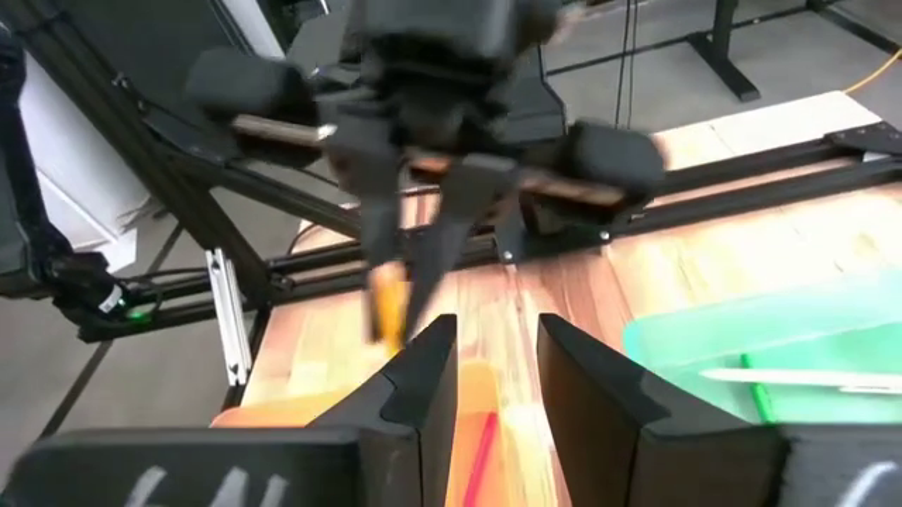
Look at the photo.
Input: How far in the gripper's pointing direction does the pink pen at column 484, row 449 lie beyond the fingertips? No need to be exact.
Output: About 0.21 meters
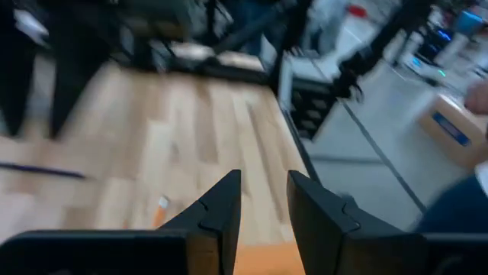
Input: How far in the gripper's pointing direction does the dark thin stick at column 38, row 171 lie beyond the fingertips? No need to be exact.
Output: About 0.22 meters
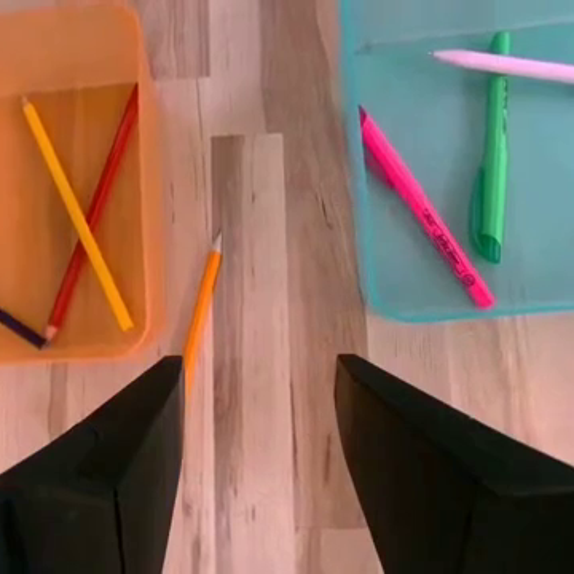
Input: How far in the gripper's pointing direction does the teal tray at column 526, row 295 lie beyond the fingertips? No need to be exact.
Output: About 0.18 meters
